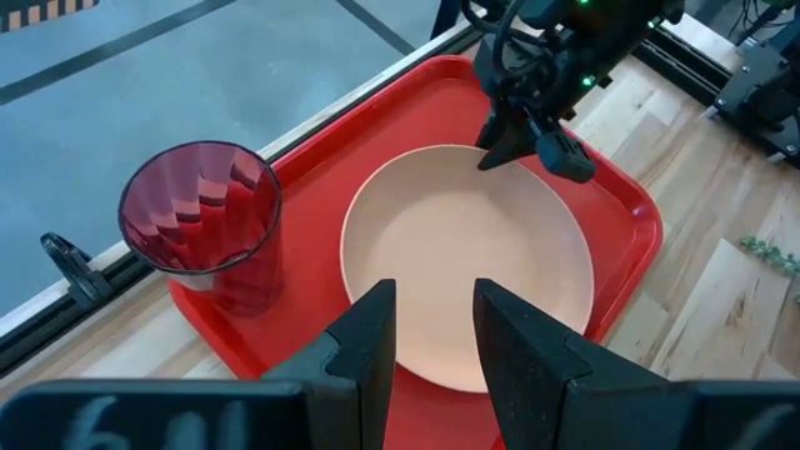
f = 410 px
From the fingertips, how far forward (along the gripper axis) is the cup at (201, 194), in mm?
177

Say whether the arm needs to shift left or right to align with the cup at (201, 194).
left

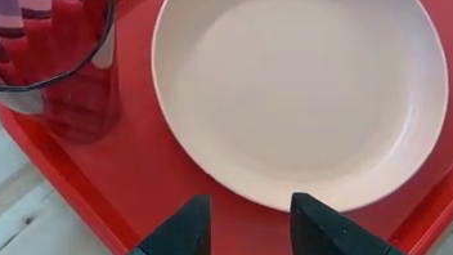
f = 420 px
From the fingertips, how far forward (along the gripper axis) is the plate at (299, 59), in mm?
283

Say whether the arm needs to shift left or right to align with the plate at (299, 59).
right

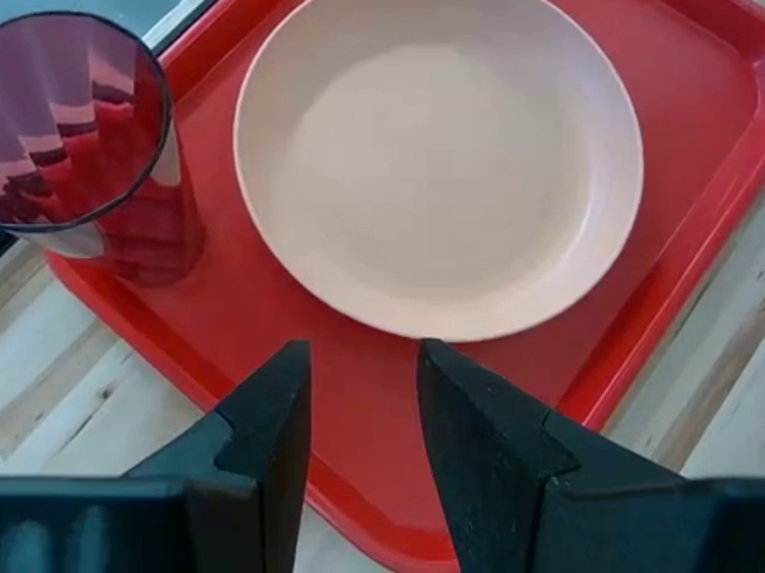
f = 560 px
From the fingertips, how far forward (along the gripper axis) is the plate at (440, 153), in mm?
277

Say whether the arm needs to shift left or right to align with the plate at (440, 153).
right

